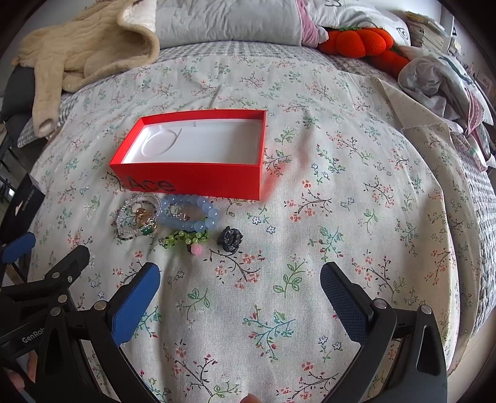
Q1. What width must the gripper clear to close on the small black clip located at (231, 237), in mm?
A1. 21mm

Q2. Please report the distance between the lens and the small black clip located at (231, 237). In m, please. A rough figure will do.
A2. 0.18m

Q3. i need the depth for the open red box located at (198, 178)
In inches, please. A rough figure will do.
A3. 7in

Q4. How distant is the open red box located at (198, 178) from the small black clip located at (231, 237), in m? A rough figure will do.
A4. 0.07m

